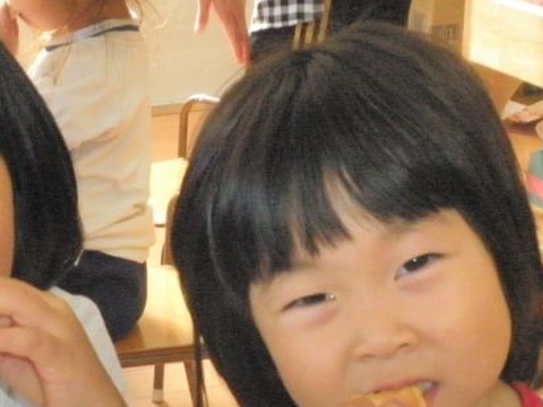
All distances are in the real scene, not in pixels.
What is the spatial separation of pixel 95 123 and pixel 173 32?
8.27 feet

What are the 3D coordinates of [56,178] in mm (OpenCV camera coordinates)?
(-160, -19, 943)

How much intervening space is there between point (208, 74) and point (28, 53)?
2.01m

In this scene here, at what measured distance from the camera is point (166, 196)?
2.28 m

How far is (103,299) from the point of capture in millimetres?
1831

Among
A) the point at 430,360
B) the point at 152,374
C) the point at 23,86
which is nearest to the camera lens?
the point at 430,360

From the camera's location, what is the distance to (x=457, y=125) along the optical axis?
2.66ft

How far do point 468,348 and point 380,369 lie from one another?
0.05m

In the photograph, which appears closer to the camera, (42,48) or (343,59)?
(343,59)

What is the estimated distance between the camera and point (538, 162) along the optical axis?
10.7 ft

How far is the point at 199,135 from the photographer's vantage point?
2.82ft

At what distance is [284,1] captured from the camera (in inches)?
90.5

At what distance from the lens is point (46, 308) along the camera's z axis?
0.74 metres

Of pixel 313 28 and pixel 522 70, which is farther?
pixel 522 70

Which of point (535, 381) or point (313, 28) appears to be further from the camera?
point (313, 28)

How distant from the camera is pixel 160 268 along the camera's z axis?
216cm

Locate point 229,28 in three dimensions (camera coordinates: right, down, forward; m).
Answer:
(-0.08, -0.34, 2.51)

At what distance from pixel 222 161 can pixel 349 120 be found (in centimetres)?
9

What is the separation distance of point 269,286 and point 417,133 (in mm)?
129

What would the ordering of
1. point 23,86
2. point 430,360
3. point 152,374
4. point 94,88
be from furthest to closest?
point 152,374, point 94,88, point 23,86, point 430,360

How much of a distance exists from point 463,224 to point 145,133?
54.0 inches

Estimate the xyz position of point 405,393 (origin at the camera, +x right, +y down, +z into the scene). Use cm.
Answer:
(7, 11, 72)

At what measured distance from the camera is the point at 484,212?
81 cm
